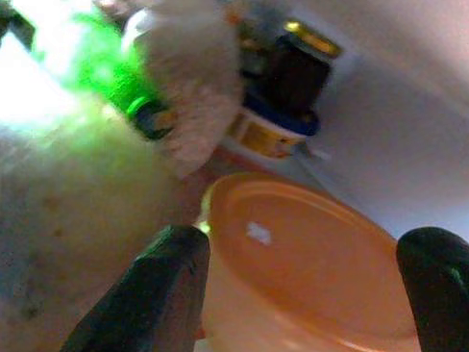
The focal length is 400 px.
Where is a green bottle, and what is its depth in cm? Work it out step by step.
Position in the image: (66, 33)
Endpoints: (60, 82), (121, 34)
Span in the image = sqrt((121 - 60)^2 + (82 - 34)^2) = 78 px
Real span ≈ 5.9 cm
Distance from the camera = focal length * real span / span in the image = 400 * 5.9 / 78 = 30.3 cm
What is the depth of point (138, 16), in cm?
29.2
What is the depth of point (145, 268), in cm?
7.3
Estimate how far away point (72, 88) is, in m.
0.307
